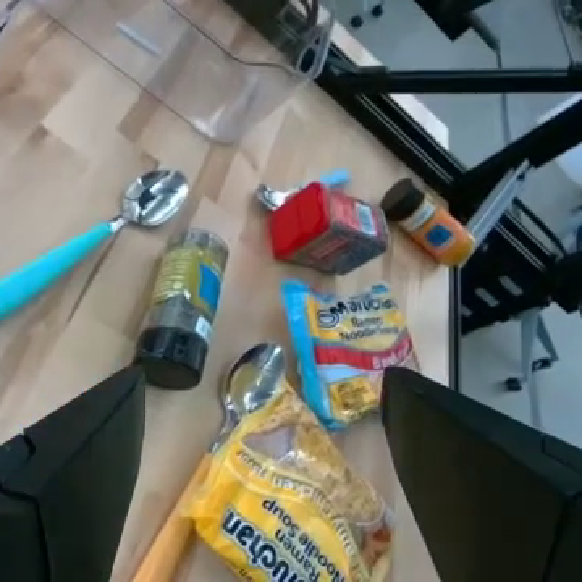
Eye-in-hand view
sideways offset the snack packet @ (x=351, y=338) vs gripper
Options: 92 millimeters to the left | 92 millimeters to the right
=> 92 millimeters to the right
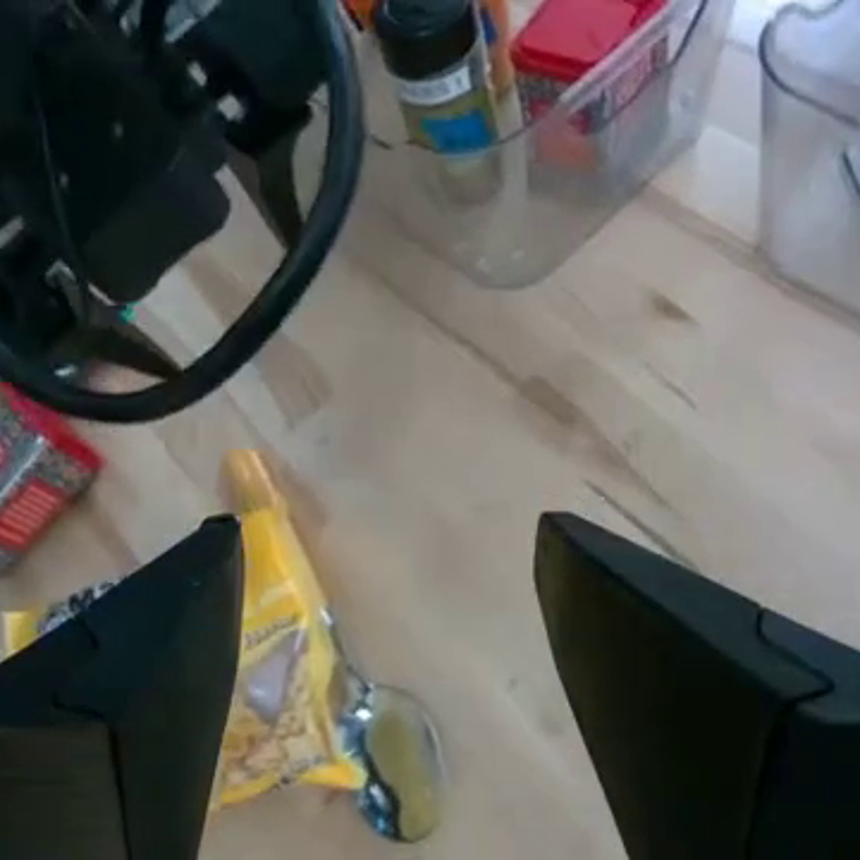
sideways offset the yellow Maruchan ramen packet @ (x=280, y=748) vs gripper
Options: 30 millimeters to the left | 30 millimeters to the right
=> 30 millimeters to the left
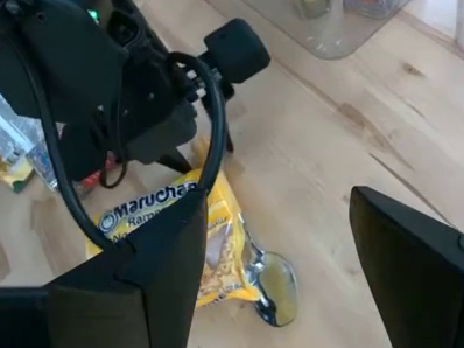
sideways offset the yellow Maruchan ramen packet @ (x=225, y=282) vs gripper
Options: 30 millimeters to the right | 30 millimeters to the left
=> 30 millimeters to the left
